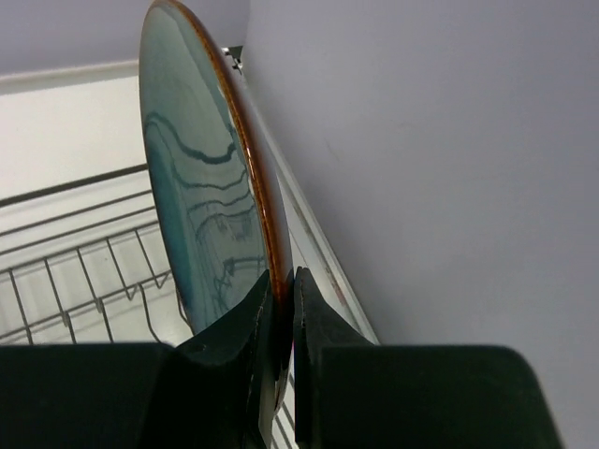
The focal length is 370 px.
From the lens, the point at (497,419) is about three centimetres away.
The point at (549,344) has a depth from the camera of twenty-eight centimetres.
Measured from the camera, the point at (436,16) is twenty-eight centimetres away.
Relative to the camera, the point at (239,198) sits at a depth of nineteen centimetres.
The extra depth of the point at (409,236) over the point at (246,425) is thirty-two centimetres.
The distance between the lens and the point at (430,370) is three centimetres.
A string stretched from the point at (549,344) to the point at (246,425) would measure thirty-one centimetres.
